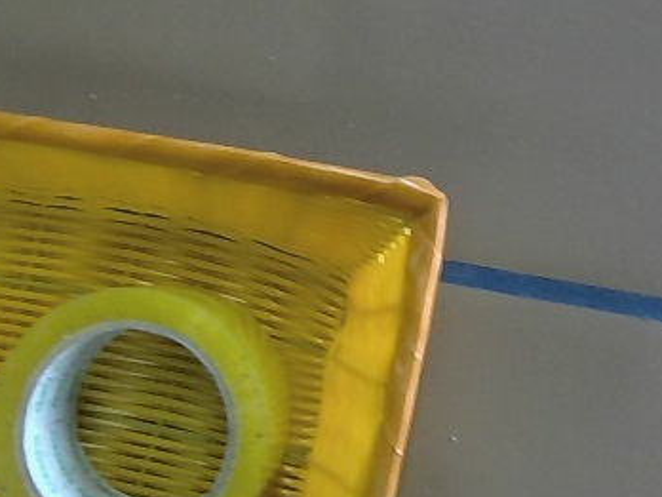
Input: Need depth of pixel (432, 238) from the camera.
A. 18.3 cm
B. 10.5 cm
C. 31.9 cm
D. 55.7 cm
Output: C
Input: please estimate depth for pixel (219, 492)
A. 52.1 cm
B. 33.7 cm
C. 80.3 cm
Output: B
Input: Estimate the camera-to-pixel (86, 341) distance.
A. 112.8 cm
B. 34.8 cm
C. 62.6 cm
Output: B
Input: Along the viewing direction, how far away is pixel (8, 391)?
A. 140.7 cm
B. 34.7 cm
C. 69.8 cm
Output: B
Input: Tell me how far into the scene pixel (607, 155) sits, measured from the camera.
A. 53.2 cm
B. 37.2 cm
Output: B
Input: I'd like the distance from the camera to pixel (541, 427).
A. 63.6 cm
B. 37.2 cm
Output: B
